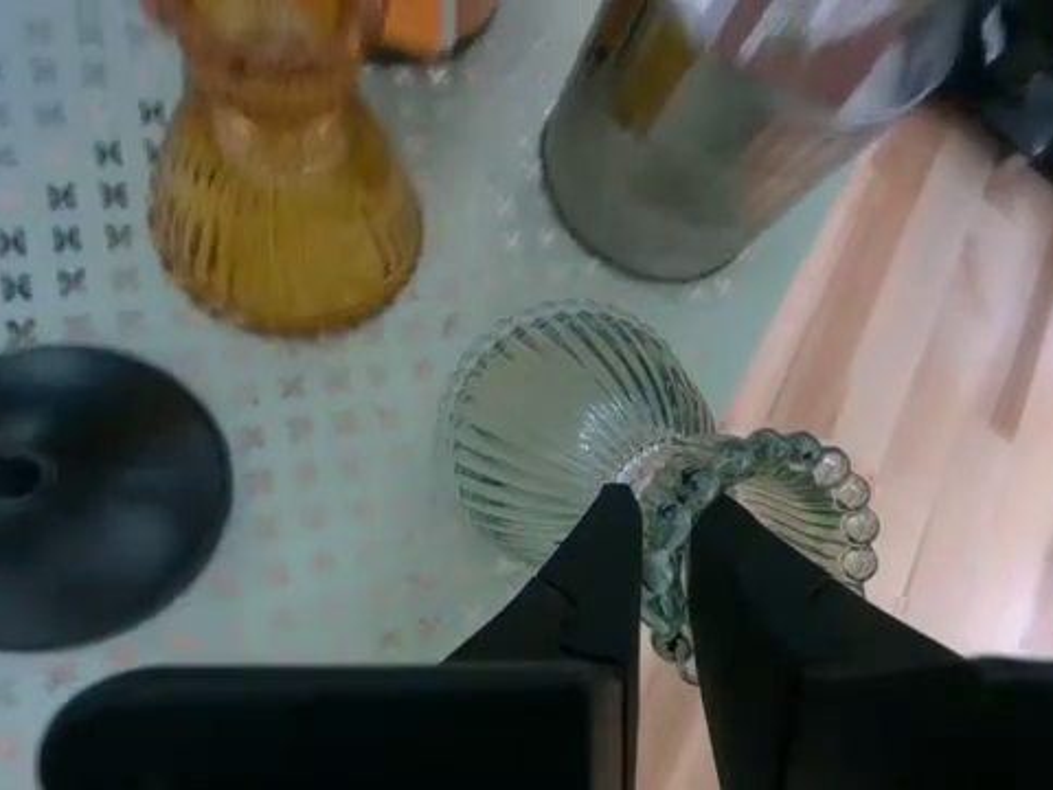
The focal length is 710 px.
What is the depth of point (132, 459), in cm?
15.9
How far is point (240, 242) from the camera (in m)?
0.166
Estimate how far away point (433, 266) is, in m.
0.205
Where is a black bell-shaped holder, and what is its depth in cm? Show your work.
Pixel: (64, 479)
Endpoints: (62, 347), (62, 646)
Apparent size = 646 - 347 = 299 px
Physical size ≈ 6.7 cm
Distance = focal length · physical size / apparent size = 710 · 6.7 / 299 = 15.9 cm
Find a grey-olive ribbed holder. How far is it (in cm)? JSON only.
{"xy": [729, 95], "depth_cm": 14.4}
